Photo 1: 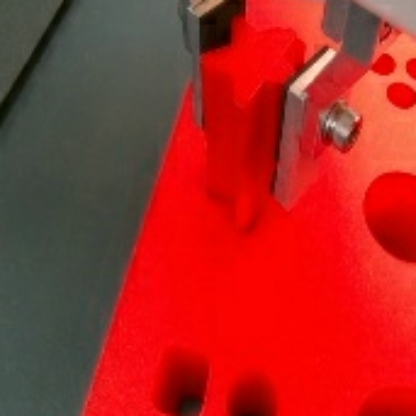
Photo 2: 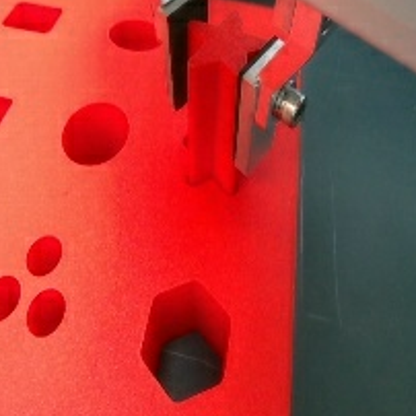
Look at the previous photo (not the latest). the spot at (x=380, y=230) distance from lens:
18.6 cm.
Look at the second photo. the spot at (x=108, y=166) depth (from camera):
16.2 cm.
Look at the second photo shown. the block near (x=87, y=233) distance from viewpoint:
14.5 cm.
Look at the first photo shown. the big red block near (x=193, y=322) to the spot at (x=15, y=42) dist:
24.1 cm.
